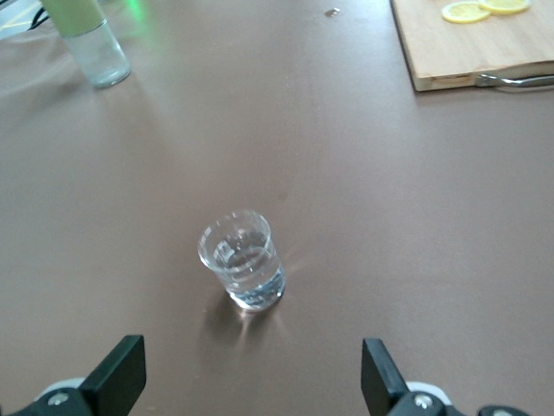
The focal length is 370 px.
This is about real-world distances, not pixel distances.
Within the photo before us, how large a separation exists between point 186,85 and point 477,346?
490 millimetres

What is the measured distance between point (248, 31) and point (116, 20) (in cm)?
39.3

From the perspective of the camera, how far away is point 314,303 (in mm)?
268

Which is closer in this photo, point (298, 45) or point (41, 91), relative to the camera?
point (298, 45)

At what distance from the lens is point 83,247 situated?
0.360m

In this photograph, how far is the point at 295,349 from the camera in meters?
0.248

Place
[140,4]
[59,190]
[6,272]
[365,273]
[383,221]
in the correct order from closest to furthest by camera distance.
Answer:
[365,273] < [383,221] < [6,272] < [59,190] < [140,4]

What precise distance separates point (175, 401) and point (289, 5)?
67.0 centimetres

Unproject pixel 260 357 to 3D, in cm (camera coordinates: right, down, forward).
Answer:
(-1.1, 10.1, 24.9)

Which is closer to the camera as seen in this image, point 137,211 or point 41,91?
point 137,211

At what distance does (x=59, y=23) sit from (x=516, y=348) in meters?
0.656

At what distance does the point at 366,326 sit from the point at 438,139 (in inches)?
8.10

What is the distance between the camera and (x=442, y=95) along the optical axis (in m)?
0.401

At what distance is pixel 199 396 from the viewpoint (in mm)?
240

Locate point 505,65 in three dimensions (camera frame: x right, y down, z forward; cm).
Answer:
(24.0, -15.0, 38.6)

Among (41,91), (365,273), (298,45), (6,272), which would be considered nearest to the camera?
(365,273)

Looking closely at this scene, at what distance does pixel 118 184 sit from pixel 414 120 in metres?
0.326

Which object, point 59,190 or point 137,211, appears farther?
point 59,190

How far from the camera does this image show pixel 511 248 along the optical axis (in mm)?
263

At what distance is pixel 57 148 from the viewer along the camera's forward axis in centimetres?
50.0

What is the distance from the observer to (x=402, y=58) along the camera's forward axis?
472mm

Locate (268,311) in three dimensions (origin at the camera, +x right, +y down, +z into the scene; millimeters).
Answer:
(-6, 75, 271)

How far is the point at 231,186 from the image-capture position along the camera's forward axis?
37.3 centimetres
